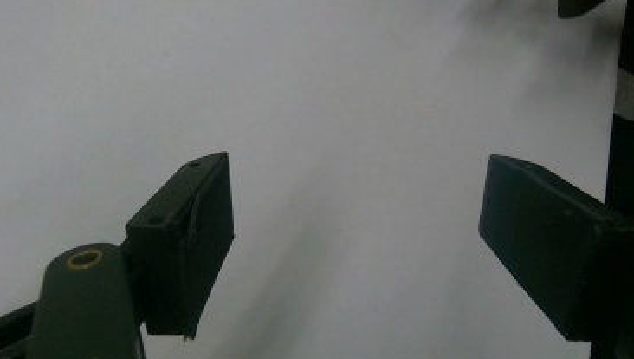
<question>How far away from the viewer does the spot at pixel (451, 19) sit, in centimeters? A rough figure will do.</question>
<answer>I'd estimate 27 centimeters.</answer>
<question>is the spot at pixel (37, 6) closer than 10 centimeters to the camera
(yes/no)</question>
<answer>no</answer>
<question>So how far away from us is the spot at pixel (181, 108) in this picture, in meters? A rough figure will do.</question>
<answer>Roughly 0.19 meters.</answer>
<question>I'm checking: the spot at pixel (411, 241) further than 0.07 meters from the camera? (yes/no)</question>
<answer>yes</answer>
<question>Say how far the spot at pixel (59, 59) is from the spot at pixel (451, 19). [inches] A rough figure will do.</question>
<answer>Just about 10 inches.</answer>
